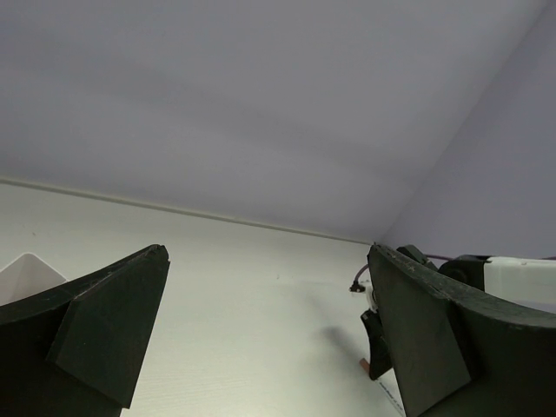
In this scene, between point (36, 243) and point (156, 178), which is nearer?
point (36, 243)

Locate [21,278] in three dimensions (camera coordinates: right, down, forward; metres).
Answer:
(-0.283, 0.071, 0.367)

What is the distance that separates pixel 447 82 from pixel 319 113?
1.191 feet

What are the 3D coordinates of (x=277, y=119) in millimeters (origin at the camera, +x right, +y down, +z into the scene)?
(-7, -217, 783)

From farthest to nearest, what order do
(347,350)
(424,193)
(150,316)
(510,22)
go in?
1. (424,193)
2. (510,22)
3. (347,350)
4. (150,316)

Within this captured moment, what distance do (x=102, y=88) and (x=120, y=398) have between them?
65.7 centimetres

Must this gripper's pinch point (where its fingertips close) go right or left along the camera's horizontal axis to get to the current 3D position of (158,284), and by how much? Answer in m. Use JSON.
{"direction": "left", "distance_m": 0.045}

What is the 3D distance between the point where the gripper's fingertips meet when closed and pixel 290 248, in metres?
0.72

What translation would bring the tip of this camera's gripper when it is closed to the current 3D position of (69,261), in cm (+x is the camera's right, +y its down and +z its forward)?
(-33.1, 6.1, 38.8)

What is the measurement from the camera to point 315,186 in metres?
0.94

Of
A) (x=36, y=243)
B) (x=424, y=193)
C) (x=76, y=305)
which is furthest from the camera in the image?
(x=424, y=193)

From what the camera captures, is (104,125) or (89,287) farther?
(104,125)

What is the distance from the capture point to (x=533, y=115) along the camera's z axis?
815 millimetres

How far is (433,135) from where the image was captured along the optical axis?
3.179ft

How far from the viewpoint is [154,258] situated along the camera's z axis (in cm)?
13.6

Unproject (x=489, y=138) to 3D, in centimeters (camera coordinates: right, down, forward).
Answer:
(55.9, -20.0, 90.0)

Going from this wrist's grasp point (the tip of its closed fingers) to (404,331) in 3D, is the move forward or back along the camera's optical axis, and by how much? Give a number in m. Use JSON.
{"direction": "back", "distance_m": 0.039}

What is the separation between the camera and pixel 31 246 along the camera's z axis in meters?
0.53

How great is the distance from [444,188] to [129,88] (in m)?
0.86

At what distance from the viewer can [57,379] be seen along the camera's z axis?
78mm

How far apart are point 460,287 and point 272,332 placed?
1.794 feet

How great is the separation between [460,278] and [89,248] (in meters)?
0.59

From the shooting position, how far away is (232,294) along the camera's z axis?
0.64m

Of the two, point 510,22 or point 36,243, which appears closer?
point 36,243

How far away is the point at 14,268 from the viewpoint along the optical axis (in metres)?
0.35

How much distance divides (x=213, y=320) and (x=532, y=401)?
1.807 feet

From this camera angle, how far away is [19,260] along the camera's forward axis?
1.166 ft
